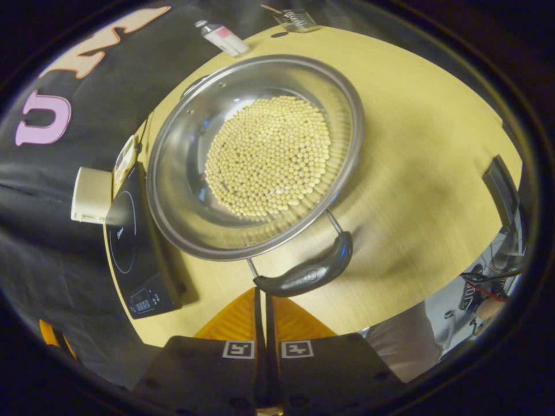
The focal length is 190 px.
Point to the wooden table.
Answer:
(426, 144)

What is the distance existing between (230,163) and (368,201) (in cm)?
16.8

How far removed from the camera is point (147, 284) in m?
0.212

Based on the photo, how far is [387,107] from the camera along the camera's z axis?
0.543 ft

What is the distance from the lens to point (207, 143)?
0.792 feet

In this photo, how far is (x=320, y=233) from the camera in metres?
0.181

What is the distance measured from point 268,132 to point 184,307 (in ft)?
1.108

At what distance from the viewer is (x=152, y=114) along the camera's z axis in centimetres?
46.1

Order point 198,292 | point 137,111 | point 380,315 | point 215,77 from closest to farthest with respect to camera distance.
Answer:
point 380,315 < point 215,77 < point 198,292 < point 137,111

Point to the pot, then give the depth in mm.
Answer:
(189,190), 225 mm

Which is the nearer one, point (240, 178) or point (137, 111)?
point (240, 178)

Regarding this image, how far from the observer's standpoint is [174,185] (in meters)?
0.215

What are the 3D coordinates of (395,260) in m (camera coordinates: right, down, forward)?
(0.114, 0.055, 0.143)

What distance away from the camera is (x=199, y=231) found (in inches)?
7.11

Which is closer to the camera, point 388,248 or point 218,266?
point 388,248

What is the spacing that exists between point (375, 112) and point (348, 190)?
121 millimetres

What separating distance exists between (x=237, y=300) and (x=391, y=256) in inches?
5.58

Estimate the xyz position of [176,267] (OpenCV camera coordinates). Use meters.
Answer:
(-0.165, 0.112, 0.256)

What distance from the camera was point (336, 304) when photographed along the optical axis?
0.157 meters
